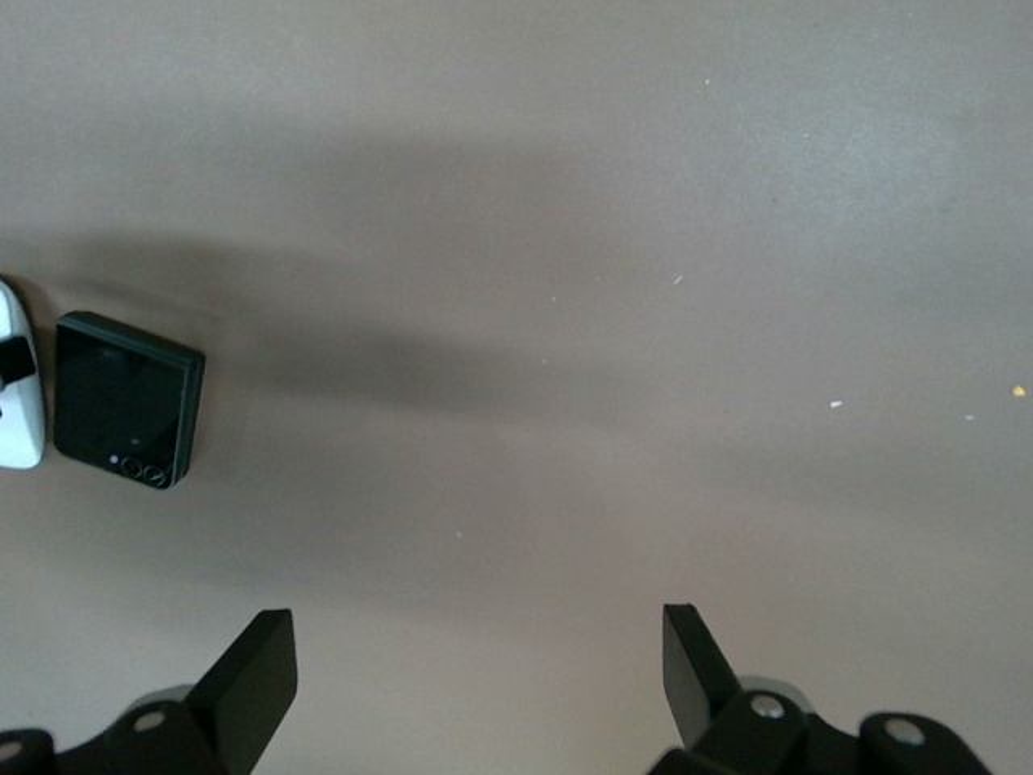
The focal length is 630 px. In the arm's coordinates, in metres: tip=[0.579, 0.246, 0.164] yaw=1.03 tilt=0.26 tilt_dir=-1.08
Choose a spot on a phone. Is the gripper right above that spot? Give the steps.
Phone: at (129, 401)
Spot straight below the gripper: (539, 400)
Gap right in the picture ~ -0.217 m
Gap up in the picture ~ -0.002 m
Picture right, in the arm's axes = (cos(yaw), sin(yaw)) = (cos(1.03), sin(1.03)) = (0.515, 0.857)
Picture up, in the arm's axes = (-sin(yaw), cos(yaw)) = (-0.857, 0.515)
Move = gap right * picture right + gap up * picture up = -0.217 * (0.515, 0.857) + (-0.002) * (-0.857, 0.515) = (-0.110, -0.187) m
Goal = tip + move = (0.579, 0.246) + (-0.110, -0.187) = (0.469, 0.059) m
Distance to move = sqrt((-0.110)**2 + (-0.187)**2) = 0.217 m
Lined up (within 0.02 m)? 0.217 >= 0.02, so no
